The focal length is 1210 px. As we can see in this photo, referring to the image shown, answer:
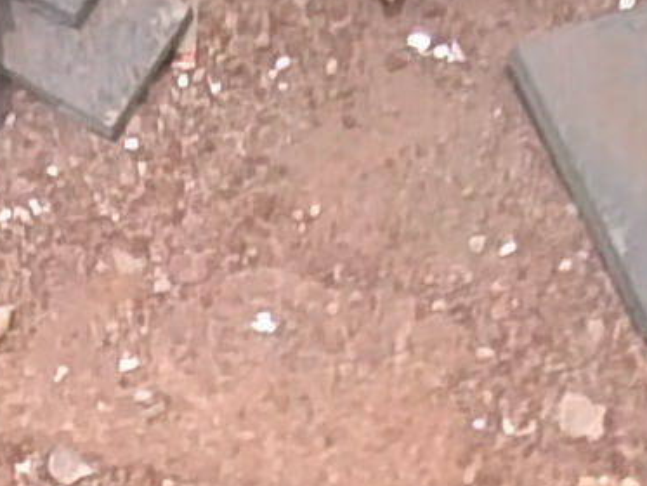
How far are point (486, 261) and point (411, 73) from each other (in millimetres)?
91

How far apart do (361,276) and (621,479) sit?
0.441 feet

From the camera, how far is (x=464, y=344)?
517 mm

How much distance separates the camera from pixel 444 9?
22.35 inches

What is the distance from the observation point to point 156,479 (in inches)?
19.20

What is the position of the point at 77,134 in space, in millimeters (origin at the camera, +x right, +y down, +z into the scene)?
(-106, -47, 517)

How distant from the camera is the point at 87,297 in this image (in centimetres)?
50.4

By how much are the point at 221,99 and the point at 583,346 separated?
7.39 inches

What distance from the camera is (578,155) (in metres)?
0.529

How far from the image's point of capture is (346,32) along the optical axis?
0.551 metres

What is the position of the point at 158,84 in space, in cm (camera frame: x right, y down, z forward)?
(-7.3, -7.0, 53.2)

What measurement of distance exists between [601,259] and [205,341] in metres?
0.172

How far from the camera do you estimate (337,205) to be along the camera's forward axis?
53.2 centimetres

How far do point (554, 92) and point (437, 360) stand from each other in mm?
126

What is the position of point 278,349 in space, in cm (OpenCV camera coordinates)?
(-1.9, 4.5, 50.7)

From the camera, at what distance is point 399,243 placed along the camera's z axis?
532mm

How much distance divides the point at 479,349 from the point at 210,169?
0.451ft

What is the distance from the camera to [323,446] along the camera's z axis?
0.495 m
